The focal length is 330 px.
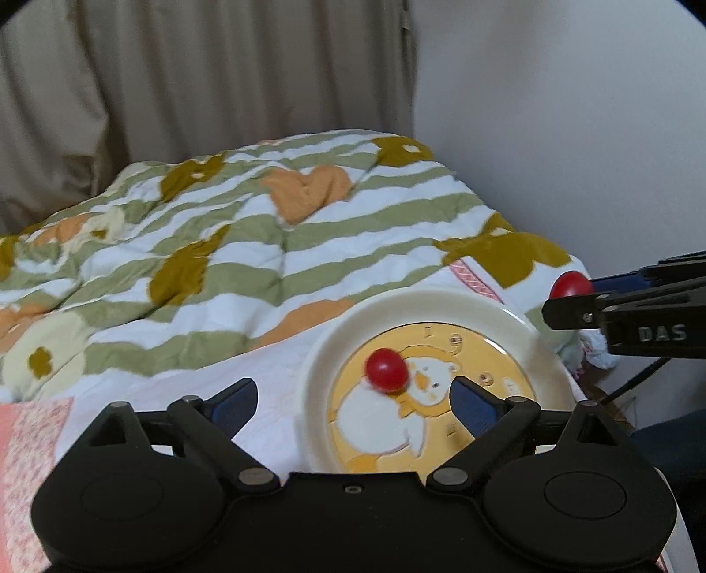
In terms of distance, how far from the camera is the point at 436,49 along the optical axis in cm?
80.7

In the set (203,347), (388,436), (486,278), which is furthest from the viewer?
(203,347)

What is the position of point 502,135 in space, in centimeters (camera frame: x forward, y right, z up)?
(75.1, 40.7, 47.1)

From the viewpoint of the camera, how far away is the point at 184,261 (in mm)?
587

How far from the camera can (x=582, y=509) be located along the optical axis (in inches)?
1.66

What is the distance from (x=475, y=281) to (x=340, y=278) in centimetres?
29.4

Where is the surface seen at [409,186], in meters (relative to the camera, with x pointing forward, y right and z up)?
(0.761, 0.135, 0.295)

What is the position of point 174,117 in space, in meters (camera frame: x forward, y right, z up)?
(0.931, -0.659, 0.696)

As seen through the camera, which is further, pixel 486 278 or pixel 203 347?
pixel 203 347

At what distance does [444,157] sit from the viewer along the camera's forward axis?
40.95 inches

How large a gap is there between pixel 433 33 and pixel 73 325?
126.9 centimetres

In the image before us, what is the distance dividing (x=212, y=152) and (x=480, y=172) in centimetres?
97.3

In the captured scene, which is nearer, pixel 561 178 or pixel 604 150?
pixel 604 150

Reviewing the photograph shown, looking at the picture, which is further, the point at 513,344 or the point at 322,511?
the point at 513,344

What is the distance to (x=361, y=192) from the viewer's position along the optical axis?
75.7cm

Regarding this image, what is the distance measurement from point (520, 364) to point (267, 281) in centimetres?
43.5

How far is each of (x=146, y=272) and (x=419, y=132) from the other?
104.7cm

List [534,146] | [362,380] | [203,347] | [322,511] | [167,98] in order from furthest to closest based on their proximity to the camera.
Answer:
1. [167,98]
2. [534,146]
3. [203,347]
4. [362,380]
5. [322,511]

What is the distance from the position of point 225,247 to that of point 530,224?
2.500ft

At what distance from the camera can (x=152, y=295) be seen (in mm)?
551

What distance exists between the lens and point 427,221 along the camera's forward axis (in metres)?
0.679

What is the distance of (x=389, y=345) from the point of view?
0.868 ft

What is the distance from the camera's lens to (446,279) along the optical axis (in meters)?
0.334
